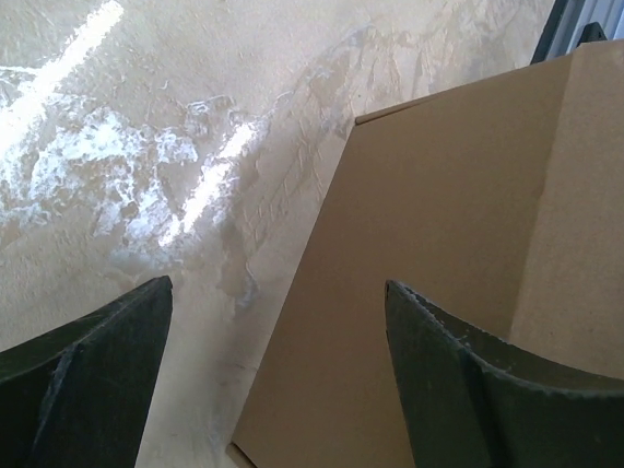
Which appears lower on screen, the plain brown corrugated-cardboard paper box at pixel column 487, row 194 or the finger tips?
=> the finger tips
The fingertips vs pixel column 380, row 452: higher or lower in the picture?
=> higher
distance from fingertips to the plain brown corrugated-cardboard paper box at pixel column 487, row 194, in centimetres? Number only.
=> 8.8
